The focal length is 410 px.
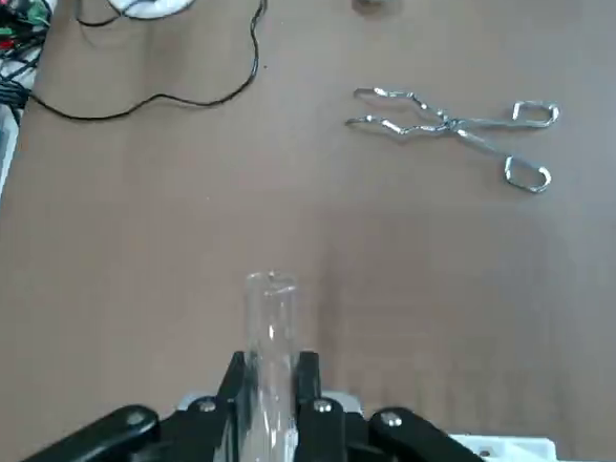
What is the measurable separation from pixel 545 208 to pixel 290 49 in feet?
1.140

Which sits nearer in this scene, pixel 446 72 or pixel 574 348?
pixel 574 348

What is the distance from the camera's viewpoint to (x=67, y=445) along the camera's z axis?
90 millimetres

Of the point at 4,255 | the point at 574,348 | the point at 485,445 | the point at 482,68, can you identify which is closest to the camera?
the point at 485,445

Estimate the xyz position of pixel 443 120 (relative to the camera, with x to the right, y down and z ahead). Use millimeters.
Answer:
(154, -126, 469)

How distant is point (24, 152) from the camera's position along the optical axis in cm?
48.2

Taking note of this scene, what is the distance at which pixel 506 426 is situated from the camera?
14.51 inches

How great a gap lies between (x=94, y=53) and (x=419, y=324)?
0.518 m

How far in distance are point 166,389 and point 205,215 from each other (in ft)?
0.598

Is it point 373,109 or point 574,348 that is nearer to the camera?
point 574,348

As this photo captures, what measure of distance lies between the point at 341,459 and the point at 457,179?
16.21 inches

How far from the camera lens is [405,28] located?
512 millimetres

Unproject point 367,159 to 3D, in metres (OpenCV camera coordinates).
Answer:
(0.067, -0.080, 0.459)

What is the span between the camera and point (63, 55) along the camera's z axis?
0.524 metres

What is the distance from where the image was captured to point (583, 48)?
19.37 inches

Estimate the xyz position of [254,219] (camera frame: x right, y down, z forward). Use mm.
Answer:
(-58, -12, 442)

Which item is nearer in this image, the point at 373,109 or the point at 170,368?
the point at 170,368

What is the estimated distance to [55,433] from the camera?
0.382 meters

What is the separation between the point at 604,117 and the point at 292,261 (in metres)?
0.386

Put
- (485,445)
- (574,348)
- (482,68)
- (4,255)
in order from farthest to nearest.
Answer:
(482,68)
(4,255)
(574,348)
(485,445)

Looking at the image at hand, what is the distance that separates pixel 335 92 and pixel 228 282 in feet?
0.838

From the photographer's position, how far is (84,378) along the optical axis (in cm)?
39.7

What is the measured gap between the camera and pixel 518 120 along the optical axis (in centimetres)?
46.6
